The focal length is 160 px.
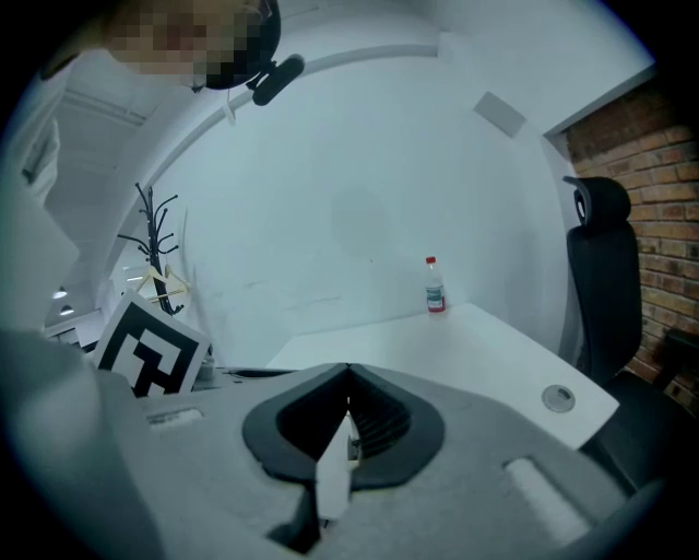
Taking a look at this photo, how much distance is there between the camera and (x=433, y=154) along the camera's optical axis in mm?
546

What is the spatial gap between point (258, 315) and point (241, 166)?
758 mm

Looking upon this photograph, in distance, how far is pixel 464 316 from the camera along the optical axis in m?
0.501

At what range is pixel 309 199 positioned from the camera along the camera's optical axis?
634 millimetres

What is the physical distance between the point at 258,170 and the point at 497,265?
116.3cm

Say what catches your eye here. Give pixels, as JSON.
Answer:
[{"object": "black chair", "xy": [596, 272]}]

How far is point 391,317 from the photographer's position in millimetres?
648

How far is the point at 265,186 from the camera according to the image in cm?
65.0

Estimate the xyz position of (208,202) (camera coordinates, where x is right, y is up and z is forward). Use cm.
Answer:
(-79.8, 41.5, 70.5)

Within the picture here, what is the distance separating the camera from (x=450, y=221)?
1.882 ft

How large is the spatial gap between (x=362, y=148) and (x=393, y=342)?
0.750 metres

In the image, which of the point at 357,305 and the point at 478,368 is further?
the point at 357,305

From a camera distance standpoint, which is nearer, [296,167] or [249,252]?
[296,167]

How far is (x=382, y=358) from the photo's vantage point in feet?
1.399

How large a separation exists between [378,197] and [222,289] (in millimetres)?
897

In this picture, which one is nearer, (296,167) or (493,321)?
(493,321)

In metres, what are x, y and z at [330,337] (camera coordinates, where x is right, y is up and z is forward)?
(-0.080, -0.241, 0.630)

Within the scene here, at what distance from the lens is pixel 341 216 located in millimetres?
627
